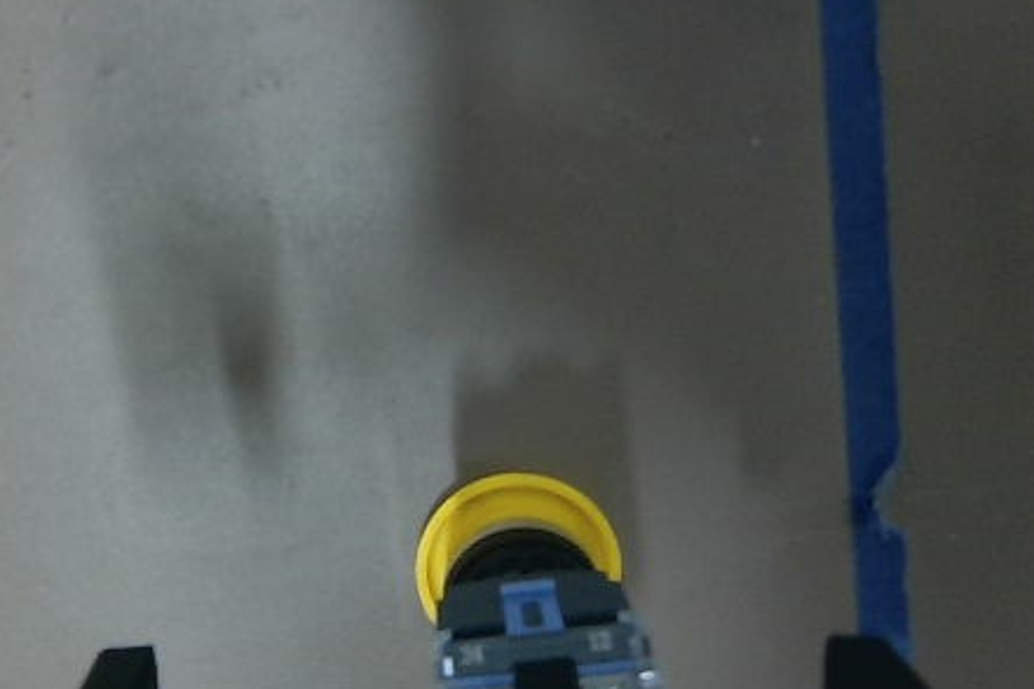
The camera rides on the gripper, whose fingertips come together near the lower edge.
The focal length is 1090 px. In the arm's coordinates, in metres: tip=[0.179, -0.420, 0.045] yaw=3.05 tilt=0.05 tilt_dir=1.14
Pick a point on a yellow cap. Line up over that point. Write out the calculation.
Yellow cap: pixel (514, 500)
Where the gripper would land: (482, 665)
Gap right in the image ~ 0.008 m
Gap up in the image ~ 0.008 m
Image right, in the arm's axes = (cos(yaw), sin(yaw)) = (cos(3.05), sin(3.05)) = (-0.996, 0.091)
Image up, in the arm's axes = (-sin(yaw), cos(yaw)) = (-0.091, -0.996)
Move = gap right * image right + gap up * image up = 0.008 * (-0.996, 0.091) + 0.008 * (-0.091, -0.996) = (-0.009, -0.007) m
Target = tip + move = (0.179, -0.420) + (-0.009, -0.007) = (0.170, -0.427) m
Distance to move = sqrt((-0.009)**2 + (-0.007)**2) = 0.011 m
Already lined up (within 0.02 m)? 0.011 < 0.02, so yes
